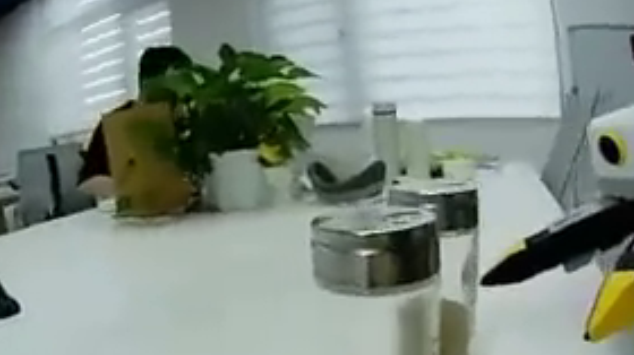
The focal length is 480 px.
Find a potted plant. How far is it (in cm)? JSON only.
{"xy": [241, 107], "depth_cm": 93.1}
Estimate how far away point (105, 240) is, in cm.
81.2
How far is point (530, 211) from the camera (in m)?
0.789
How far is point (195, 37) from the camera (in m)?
2.790
